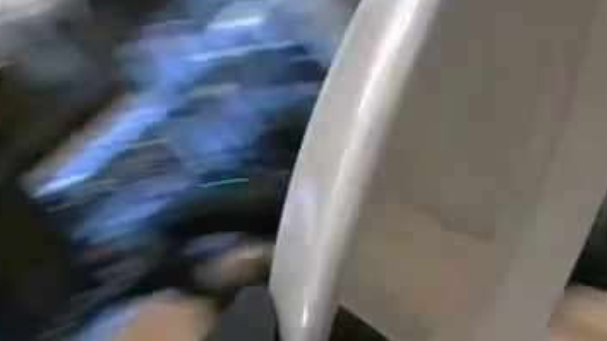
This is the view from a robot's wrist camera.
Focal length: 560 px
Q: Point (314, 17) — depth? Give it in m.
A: approximately 4.163 meters
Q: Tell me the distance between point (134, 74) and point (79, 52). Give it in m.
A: approximately 0.415 meters
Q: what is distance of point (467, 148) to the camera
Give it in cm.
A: approximately 16.8 centimeters
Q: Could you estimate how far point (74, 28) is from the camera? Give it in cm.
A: approximately 381.6 centimeters
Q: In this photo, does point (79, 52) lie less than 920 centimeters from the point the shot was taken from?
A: yes
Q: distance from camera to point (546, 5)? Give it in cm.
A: approximately 16.5 centimeters
